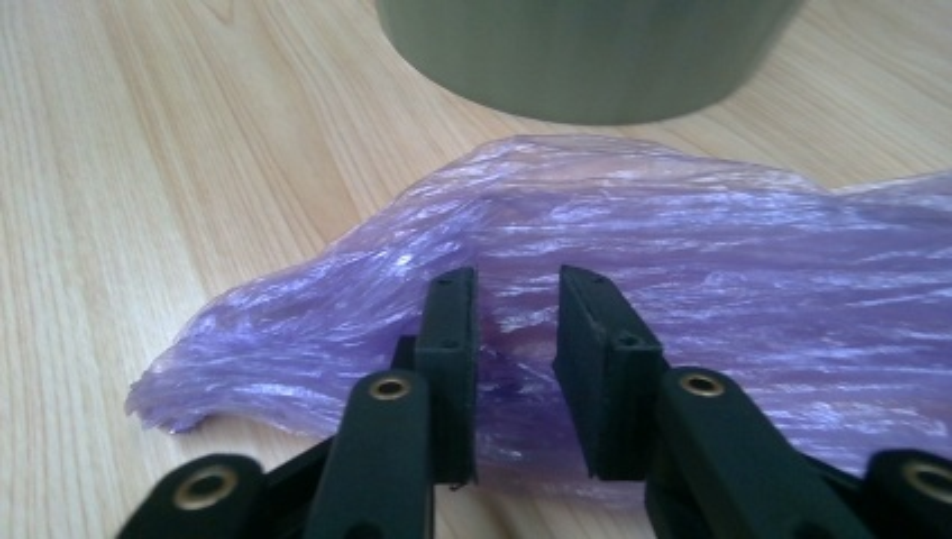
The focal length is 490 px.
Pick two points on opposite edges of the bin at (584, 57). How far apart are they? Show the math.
Real size ≈ 12.4 cm
Opposite edges: (412, 62), (762, 62)
Apparent size = 762 - 412 = 350 px
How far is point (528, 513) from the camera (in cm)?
9.8
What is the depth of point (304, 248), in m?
0.135
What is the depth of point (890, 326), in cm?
10.0
